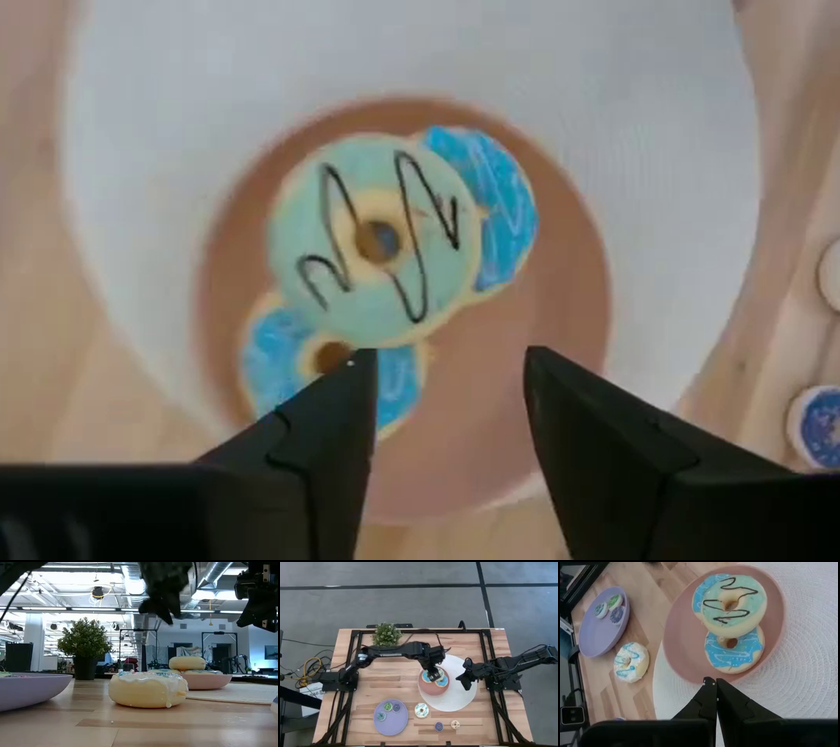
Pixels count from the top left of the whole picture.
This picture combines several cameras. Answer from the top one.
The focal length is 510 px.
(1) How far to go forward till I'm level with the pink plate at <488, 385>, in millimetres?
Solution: ~122mm
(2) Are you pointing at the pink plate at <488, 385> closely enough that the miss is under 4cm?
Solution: no
